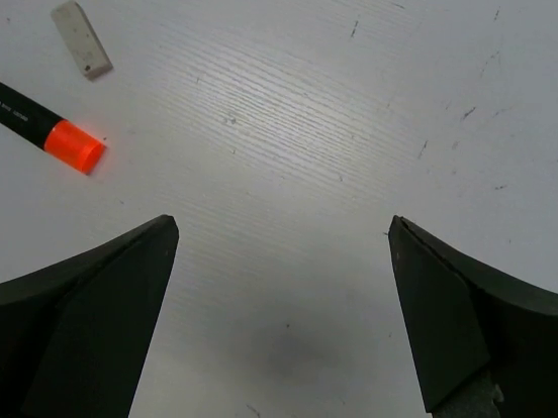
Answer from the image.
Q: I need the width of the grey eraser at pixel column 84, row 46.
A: approximately 2.2 centimetres
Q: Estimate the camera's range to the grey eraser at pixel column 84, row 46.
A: approximately 28.6 centimetres
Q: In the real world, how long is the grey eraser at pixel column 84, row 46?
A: approximately 5.8 centimetres
